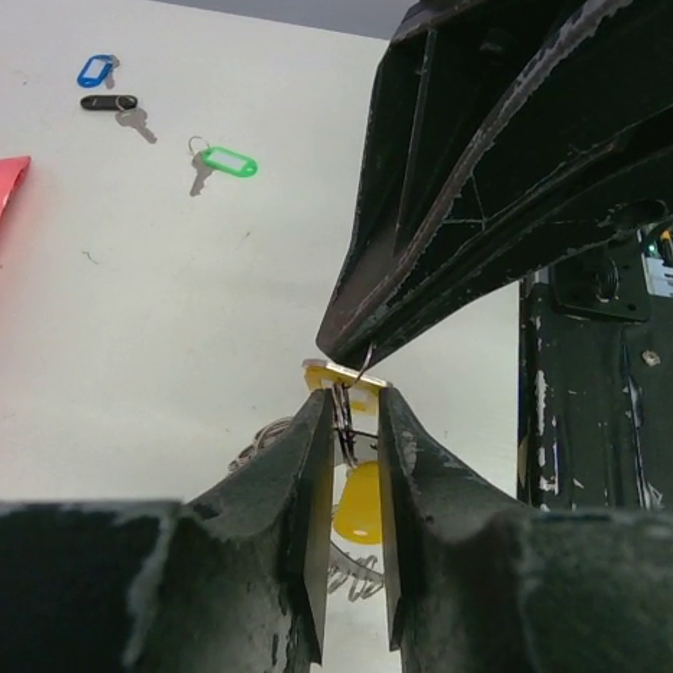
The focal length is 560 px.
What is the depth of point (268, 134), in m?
0.49
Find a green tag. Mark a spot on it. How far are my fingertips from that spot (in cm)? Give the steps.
Where the fingertips would meet: pixel (354, 399), depth ≈ 14.9 cm
Green tag: pixel (218, 157), depth ≈ 46.9 cm
Forward = object depth - fingertip depth = 46.9 - 14.9 = 32.0 cm
Right of the fingertips ≈ -11.9 cm
Down from the fingertips ≈ -16.0 cm
Total distance = √(forward² + right² + down²) = √(32.0² + (-11.9)² + (-16.0)²) = 37.7 cm
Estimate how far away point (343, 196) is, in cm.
45.7
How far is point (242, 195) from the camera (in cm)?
44.7
